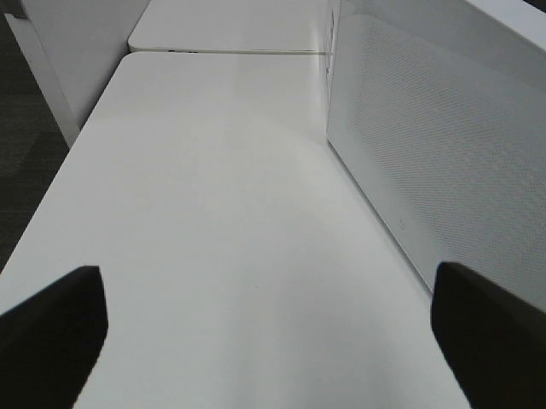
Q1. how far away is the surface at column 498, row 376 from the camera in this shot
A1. about 9.2 cm

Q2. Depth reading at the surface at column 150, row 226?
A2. about 44.8 cm

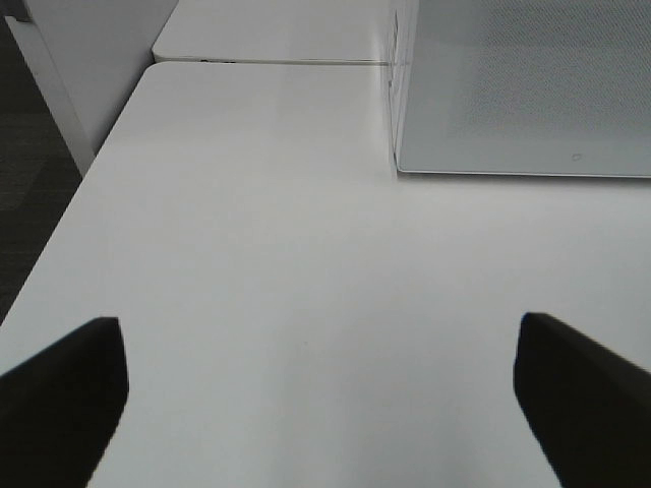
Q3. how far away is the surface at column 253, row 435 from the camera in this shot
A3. about 34.6 cm

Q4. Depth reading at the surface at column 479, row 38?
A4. about 39.0 cm

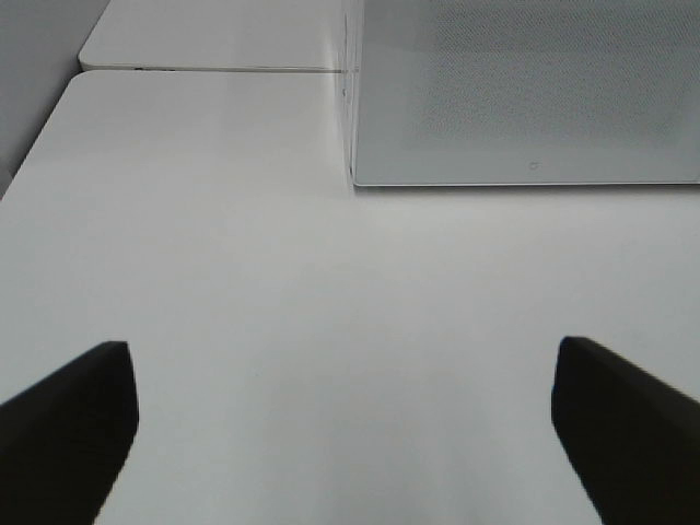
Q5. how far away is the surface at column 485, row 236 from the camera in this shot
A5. about 50.9 cm

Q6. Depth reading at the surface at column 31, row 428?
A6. about 8.3 cm

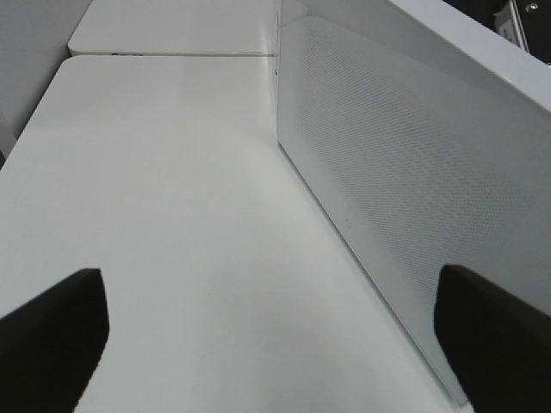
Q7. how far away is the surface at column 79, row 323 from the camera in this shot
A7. about 10.4 cm

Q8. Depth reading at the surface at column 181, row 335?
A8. about 38.1 cm

